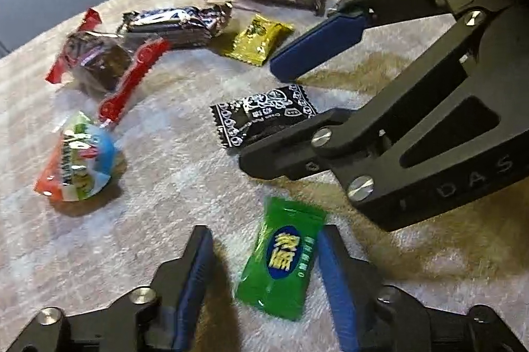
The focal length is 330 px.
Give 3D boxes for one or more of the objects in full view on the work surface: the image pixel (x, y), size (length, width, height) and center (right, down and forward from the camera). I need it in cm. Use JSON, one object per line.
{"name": "colorful round wrapped candy", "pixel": [81, 164], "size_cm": [4.3, 3.5, 1.9], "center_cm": [-8.5, -0.4, 13.7]}

